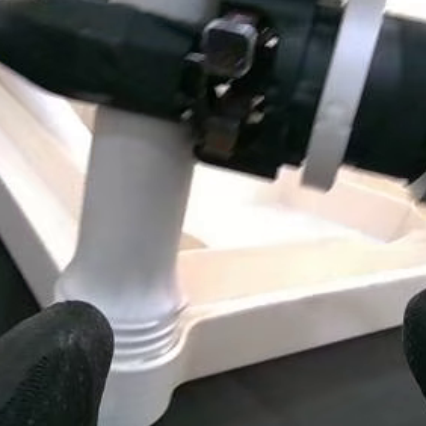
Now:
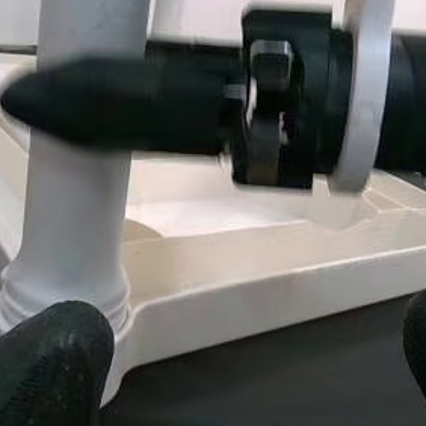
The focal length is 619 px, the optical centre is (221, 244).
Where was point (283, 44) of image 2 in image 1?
moved
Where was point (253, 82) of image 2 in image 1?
moved
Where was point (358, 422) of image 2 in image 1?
out of view
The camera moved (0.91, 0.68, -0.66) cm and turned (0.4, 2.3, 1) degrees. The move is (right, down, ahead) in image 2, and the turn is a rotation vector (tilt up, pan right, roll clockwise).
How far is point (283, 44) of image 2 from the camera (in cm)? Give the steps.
In image 1: it moved, so can't triangulate
Depth by eye: about 19.2 cm
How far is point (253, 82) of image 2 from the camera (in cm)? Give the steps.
In image 1: it moved, so can't triangulate
Depth by eye: about 19.5 cm
